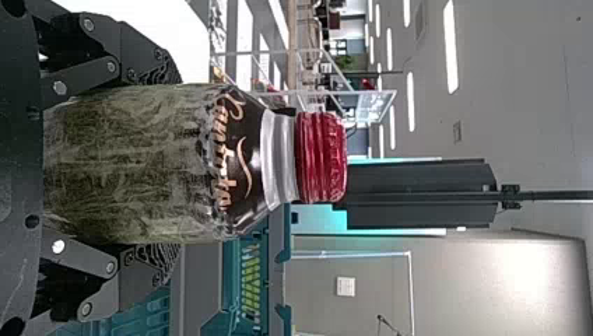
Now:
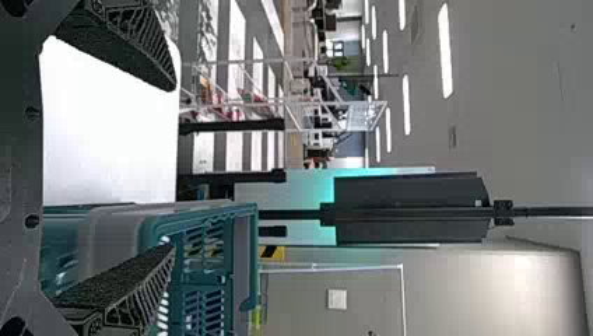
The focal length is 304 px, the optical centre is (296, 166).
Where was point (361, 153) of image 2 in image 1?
[364, 151]
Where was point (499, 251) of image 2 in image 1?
[505, 239]
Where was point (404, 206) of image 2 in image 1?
[415, 190]
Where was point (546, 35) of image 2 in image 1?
[552, 29]
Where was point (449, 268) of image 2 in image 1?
[456, 255]
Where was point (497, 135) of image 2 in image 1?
[502, 128]
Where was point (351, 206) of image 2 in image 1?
[364, 191]
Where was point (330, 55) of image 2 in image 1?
[334, 53]
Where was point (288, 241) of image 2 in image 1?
[299, 228]
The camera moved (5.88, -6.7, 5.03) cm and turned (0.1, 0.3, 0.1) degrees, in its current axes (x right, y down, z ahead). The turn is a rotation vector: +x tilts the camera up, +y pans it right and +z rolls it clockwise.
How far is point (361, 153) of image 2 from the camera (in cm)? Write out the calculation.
Same point in image 1: (364, 151)
Lens distortion: small
Without the rotation = (364, 151) rotated by (-0.1, -0.3, -0.1) degrees = (362, 151)
Parallax in y = 151 - 153 = -2 px, too small to triangulate
Depth ~ 617.2 cm
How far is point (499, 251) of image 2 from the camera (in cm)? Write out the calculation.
Same point in image 1: (505, 239)
Lens distortion: small
Without the rotation = (505, 239) rotated by (-0.1, -0.3, -0.1) degrees = (503, 239)
Parallax in y = 239 - 251 = -12 px
Pixels from centre = 239 - 166 = 73 px
Depth = (focal length * move down - pixels from centre * move ahead) / parallax = (304 * (-6.7) - 73 * 5.03) / (-12) = (-2036.8 - 367.19) / (-12) = -2403.99 / (-12) = 200.3 cm
